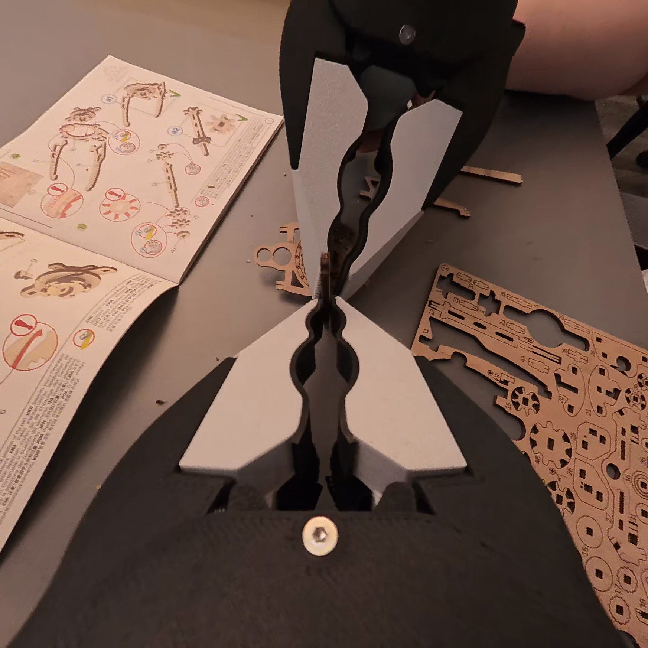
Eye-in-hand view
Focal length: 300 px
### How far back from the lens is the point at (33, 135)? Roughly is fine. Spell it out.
twenty centimetres

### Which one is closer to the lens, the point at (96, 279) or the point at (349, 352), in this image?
the point at (349, 352)

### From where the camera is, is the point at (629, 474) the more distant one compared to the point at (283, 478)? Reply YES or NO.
YES

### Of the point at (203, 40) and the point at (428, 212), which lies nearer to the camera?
the point at (428, 212)

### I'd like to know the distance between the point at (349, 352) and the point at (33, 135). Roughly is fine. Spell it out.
twenty-six centimetres

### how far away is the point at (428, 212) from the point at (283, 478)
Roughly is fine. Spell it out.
twenty centimetres

